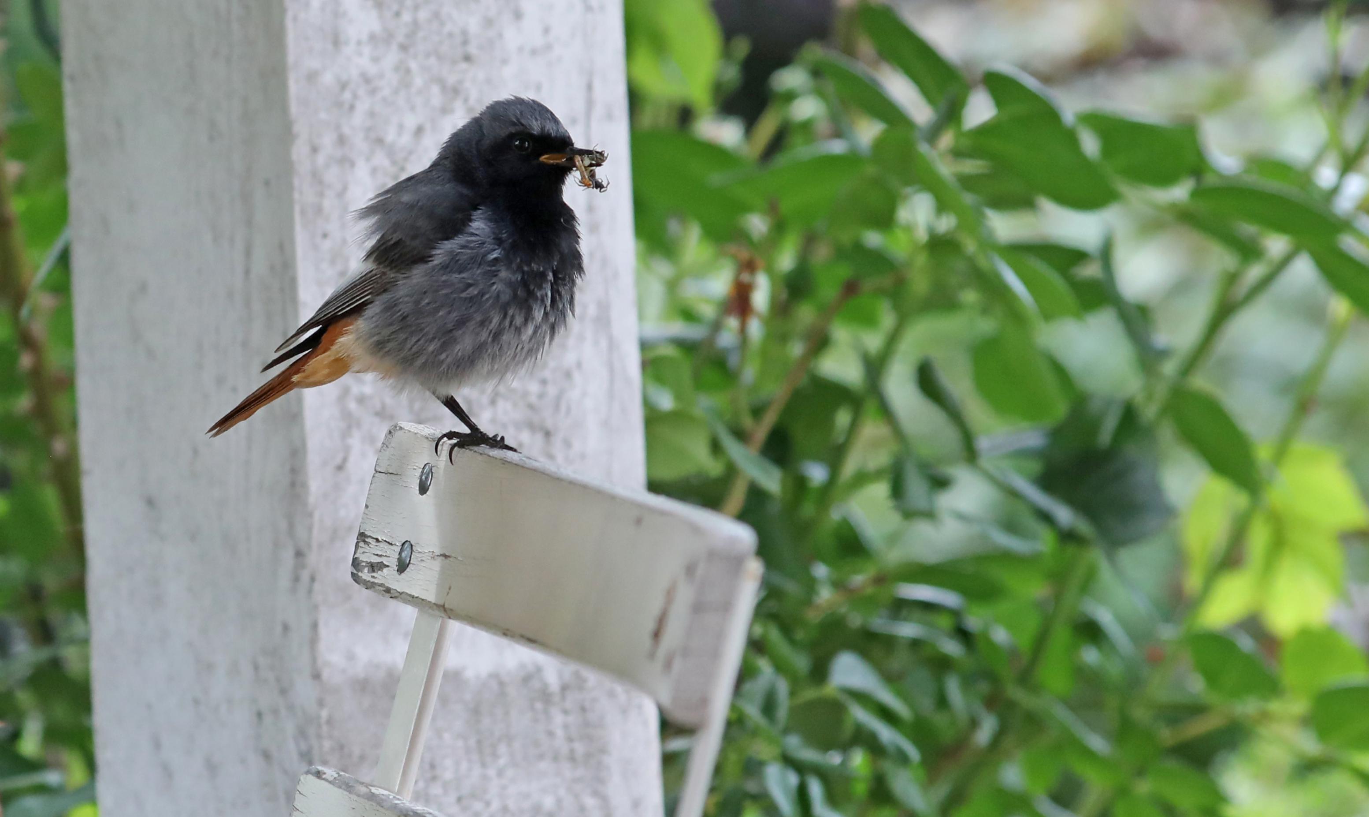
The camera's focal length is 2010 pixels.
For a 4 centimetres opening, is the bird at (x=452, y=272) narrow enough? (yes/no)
no
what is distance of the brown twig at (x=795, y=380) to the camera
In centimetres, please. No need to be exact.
approx. 75 centimetres
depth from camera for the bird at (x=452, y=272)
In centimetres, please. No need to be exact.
approx. 56 centimetres
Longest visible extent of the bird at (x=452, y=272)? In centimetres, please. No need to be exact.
approx. 13 centimetres
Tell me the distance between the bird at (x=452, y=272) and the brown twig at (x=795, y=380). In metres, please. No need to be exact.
approx. 0.22 metres
